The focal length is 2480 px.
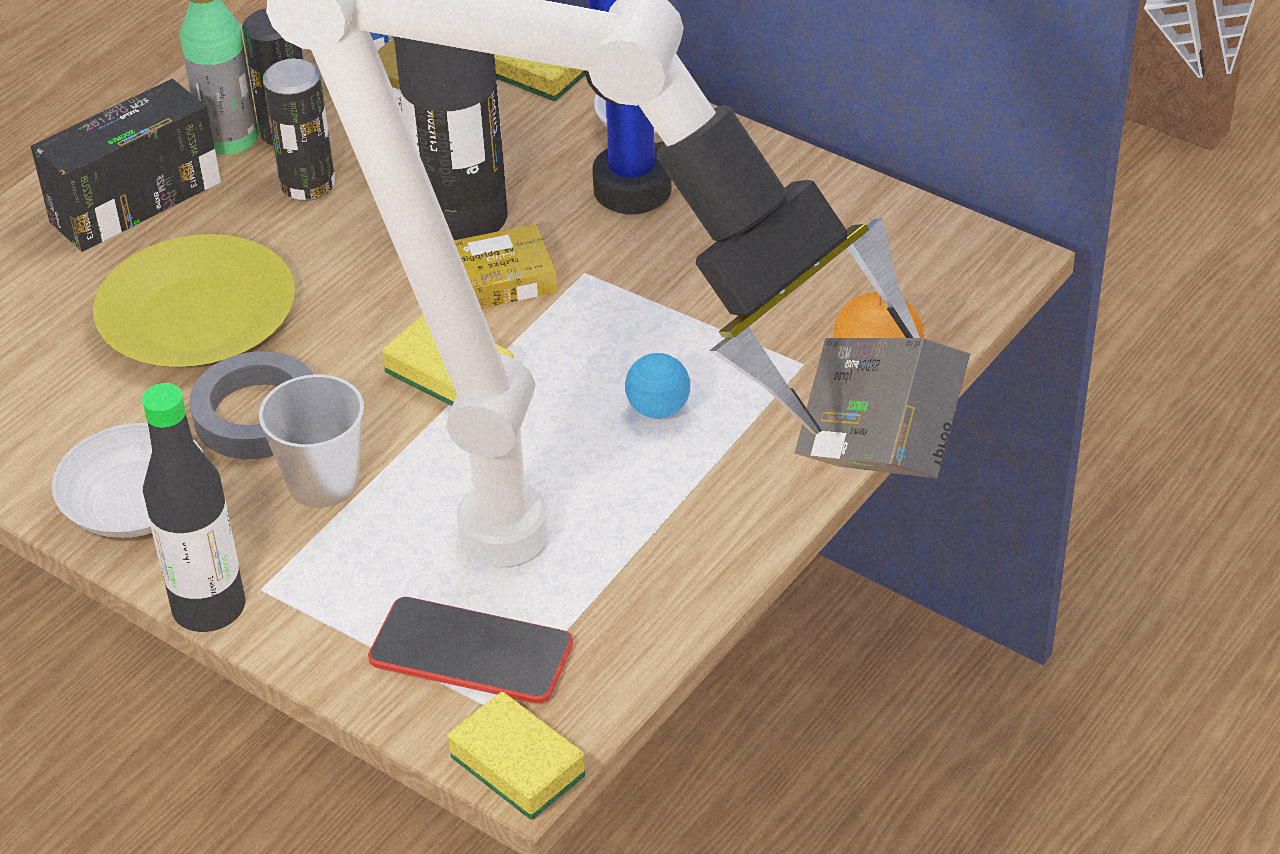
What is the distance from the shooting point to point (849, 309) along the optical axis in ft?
7.033

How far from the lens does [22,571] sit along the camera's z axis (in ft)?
9.420

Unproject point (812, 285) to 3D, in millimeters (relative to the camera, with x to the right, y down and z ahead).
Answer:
(158, -129, 2268)

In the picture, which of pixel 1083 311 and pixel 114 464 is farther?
pixel 1083 311

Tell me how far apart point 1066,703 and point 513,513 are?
0.916 metres

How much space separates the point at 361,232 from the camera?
2341 mm

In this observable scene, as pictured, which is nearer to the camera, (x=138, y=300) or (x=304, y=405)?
(x=304, y=405)

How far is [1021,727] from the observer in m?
2.665

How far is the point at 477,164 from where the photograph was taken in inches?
89.21

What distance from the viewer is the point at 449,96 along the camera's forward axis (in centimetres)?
220.5

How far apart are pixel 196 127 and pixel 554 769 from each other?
81.7 cm

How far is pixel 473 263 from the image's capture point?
2.263m

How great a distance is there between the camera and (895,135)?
2.383 meters

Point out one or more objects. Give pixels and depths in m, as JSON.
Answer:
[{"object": "cup", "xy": [315, 437], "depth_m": 2.108}]

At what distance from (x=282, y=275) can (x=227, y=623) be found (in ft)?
1.339

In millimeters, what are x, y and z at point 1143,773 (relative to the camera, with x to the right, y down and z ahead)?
(531, 366, 2616)

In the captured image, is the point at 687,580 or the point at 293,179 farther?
the point at 293,179

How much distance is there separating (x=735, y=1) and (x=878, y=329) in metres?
0.449
